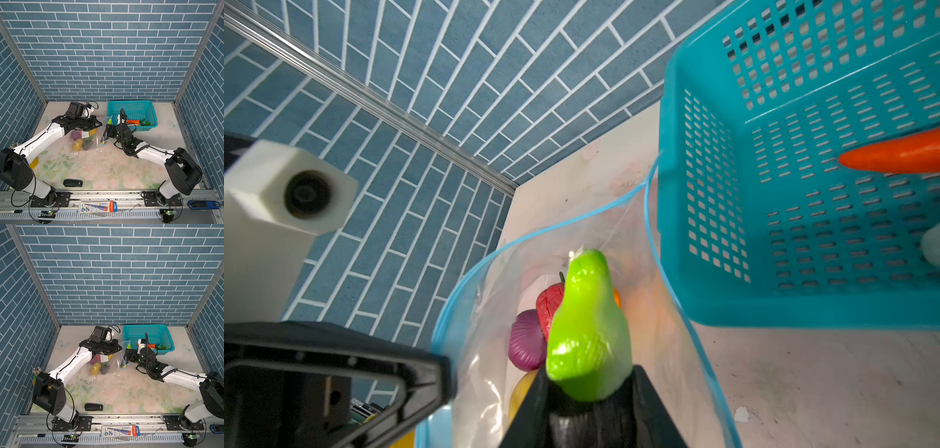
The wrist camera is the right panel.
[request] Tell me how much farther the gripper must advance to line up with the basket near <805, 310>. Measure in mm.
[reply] about 24 mm
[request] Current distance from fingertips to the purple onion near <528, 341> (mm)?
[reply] about 257 mm
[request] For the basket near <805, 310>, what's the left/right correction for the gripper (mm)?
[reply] right 99 mm
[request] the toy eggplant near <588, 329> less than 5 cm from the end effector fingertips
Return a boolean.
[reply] true
